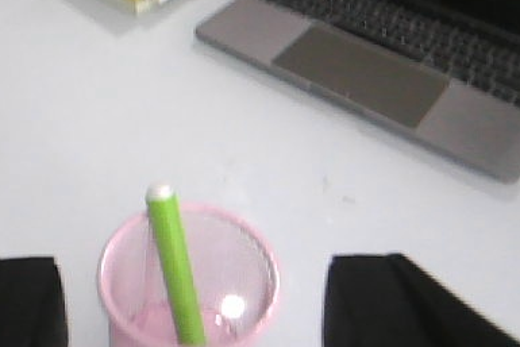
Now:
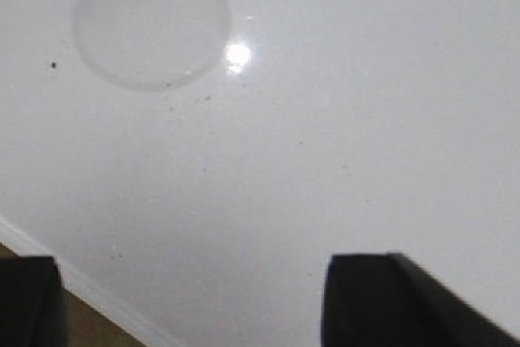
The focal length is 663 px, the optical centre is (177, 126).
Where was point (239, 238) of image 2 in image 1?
out of view
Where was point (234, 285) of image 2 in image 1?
out of view
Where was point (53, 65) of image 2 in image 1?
out of view
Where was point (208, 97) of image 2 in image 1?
out of view
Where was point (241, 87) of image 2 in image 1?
out of view
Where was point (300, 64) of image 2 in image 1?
out of view
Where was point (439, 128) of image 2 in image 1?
out of view
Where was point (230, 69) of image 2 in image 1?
out of view
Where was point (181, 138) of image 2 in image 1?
out of view
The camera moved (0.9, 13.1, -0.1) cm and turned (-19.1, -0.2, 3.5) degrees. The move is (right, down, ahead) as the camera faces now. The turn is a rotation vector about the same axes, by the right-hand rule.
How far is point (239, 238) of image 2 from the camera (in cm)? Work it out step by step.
Match in image 1: out of view, so can't triangulate
Estimated depth ≈ 32.7 cm
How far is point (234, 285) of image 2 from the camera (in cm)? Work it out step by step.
Match in image 1: out of view, so can't triangulate
Estimated depth ≈ 31.6 cm
